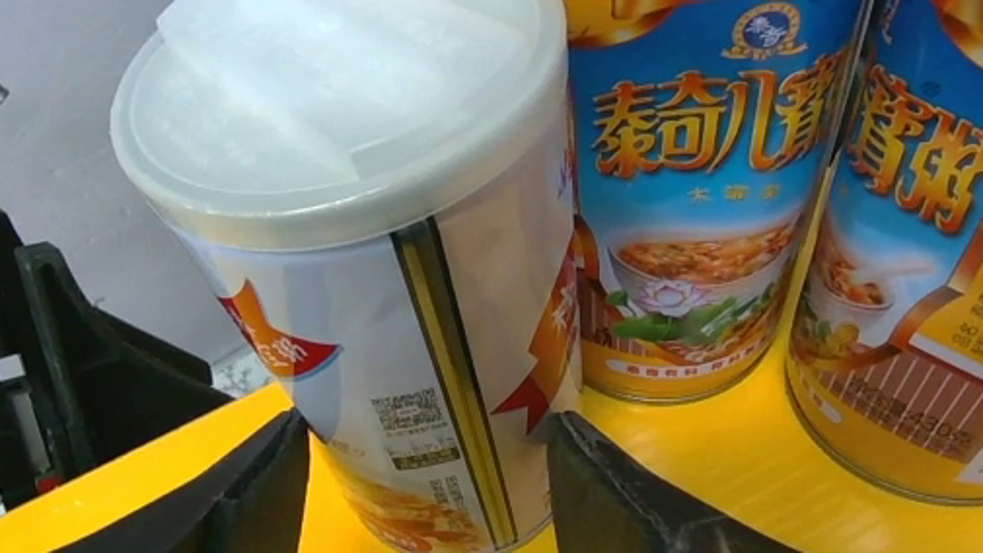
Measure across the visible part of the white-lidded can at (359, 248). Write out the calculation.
True span ~ 6.0 cm
Opposite edges: (193, 256), (570, 240)
Apparent span = sqrt((570 - 193)**2 + (256 - 240)**2) = 377 px
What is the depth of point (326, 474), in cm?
20.2
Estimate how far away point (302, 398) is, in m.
0.130
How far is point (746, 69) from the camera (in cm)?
11.7
